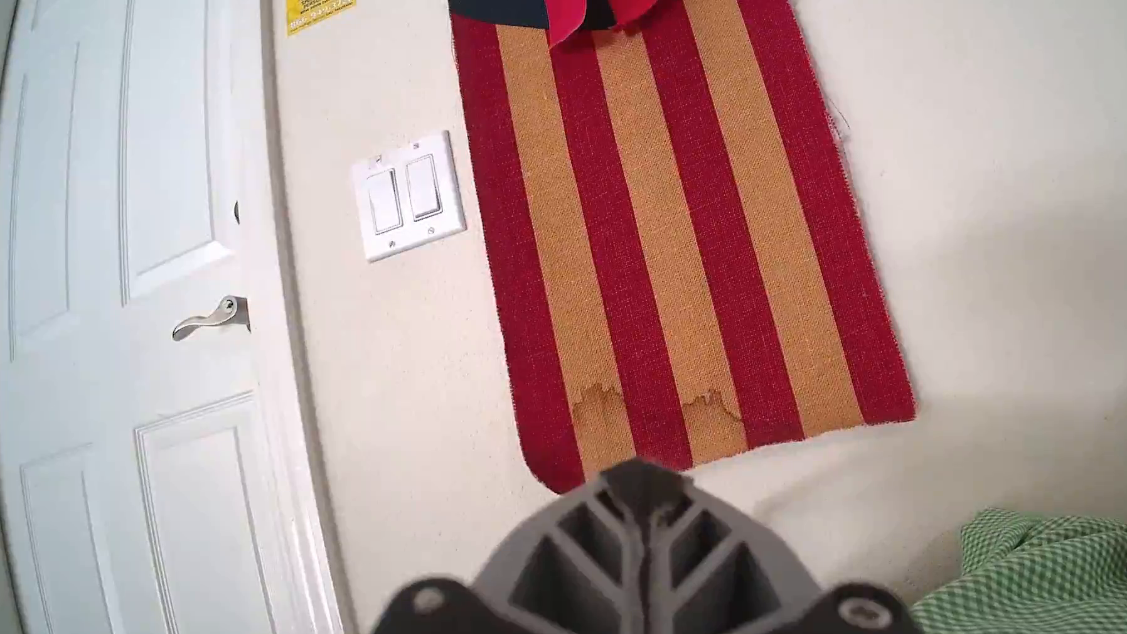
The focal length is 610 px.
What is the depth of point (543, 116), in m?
0.601
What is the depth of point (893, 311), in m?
0.522
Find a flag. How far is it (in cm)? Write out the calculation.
Position in the image: (693, 309)
Opposite edges: (479, 201), (822, 97)
Size in the image = sqrt((822 - 479)^2 + (201 - 97)^2) = 358 px
True size: about 34.1 cm
Depth = focal length * true size / size in the image = 610 * 34.1 / 358 = 58.1 cm
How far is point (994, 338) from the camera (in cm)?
50.3
